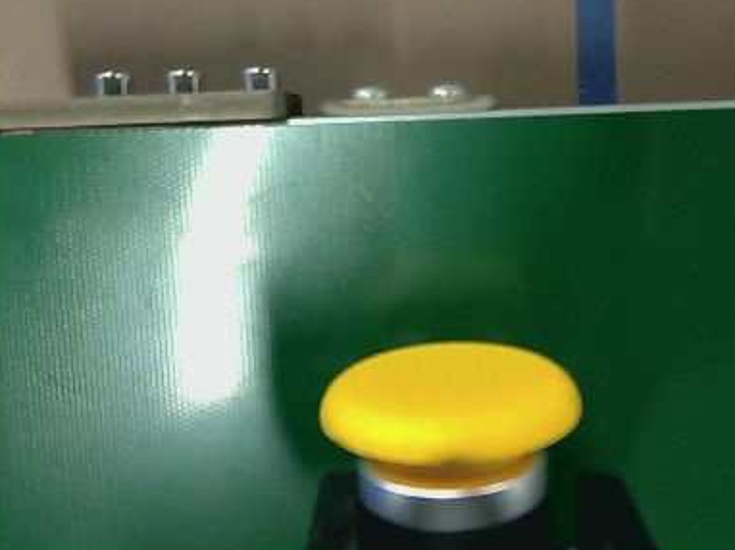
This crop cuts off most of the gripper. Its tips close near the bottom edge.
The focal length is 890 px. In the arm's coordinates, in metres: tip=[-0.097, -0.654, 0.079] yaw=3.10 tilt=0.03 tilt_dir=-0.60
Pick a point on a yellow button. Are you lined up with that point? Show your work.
Yellow button: at (451, 406)
Spot straight below the gripper: (484, 524)
Offset right in the image ≈ -0.006 m
Offset up in the image ≈ 0.027 m
Image right, in the arm's axes = (cos(yaw), sin(yaw)) = (cos(3.10), sin(3.10)) = (-0.999, 0.042)
Image up, in the arm's axes = (-sin(yaw), cos(yaw)) = (-0.042, -0.999)
Move = offset right · image right + offset up · image up = -0.006 · (-0.999, 0.042) + 0.027 · (-0.042, -0.999) = (0.005, -0.027) m
Goal = tip + move = (-0.097, -0.654) + (0.005, -0.027) = (-0.092, -0.681) m
Length of the move = √(0.005² + (-0.027)²) = 0.027 m
Lined up (within 0.02 m)? 0.027 ≥ 0.02, so no
